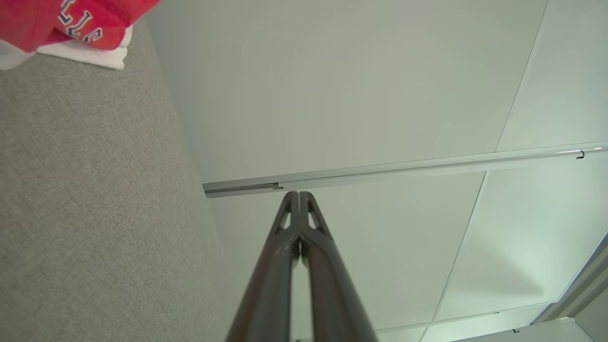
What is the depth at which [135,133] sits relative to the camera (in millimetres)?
240

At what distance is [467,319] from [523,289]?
347 millimetres

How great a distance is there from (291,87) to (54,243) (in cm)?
56.2

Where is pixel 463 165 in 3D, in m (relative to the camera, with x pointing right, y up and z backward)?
(0.544, 0.052, -0.781)

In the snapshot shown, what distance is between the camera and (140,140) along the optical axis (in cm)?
24.6

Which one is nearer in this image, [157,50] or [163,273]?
[163,273]

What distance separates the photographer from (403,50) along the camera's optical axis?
0.585 meters

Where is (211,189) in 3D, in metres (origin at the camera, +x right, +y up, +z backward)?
(-0.295, -0.028, -0.750)

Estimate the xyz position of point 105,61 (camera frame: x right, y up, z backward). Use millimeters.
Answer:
(-171, 103, -194)

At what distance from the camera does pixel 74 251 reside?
6.09 inches

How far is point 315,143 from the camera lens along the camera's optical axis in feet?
2.298

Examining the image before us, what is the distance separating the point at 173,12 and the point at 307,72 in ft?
1.065

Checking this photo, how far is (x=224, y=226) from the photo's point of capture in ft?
2.740

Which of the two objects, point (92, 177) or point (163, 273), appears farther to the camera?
point (163, 273)

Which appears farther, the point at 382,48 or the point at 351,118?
the point at 351,118

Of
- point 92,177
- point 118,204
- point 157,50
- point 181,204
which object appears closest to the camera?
point 92,177

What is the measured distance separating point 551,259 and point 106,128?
5.745 feet

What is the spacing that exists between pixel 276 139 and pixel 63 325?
0.587 m

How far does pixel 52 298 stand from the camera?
13.5cm

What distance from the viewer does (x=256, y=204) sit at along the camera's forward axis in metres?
0.804

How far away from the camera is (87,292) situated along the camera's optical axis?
16.0cm

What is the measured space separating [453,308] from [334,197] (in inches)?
41.40

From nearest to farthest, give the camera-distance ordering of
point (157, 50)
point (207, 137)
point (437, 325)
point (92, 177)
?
point (92, 177)
point (157, 50)
point (207, 137)
point (437, 325)
